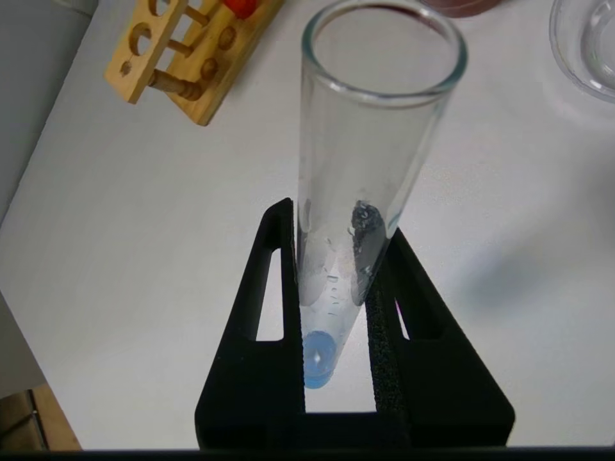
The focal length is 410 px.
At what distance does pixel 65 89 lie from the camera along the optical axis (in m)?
0.48

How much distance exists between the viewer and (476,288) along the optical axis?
0.27 metres

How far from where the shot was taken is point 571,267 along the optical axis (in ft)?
0.79

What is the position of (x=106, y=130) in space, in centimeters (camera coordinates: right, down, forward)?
(-22.1, -10.9, 44.2)

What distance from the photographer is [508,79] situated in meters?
0.26

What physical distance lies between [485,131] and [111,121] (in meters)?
0.37

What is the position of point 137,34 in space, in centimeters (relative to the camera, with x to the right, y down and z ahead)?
(-12.2, -14.0, 28.8)

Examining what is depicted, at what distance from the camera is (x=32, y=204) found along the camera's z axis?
1.706 feet

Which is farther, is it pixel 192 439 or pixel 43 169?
pixel 43 169

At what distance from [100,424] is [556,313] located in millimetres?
474

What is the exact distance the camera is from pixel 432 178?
10.89 inches

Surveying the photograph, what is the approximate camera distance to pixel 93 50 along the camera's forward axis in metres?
0.45

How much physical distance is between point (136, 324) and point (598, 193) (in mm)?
409

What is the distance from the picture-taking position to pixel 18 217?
539 mm

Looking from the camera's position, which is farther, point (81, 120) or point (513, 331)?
point (81, 120)

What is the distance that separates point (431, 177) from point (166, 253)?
10.24 inches

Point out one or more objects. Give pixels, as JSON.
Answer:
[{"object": "clear glass container", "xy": [575, 70]}, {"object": "clear test tube", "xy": [360, 147]}, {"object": "little blue pigment", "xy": [318, 358]}]

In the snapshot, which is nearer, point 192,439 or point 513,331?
point 513,331
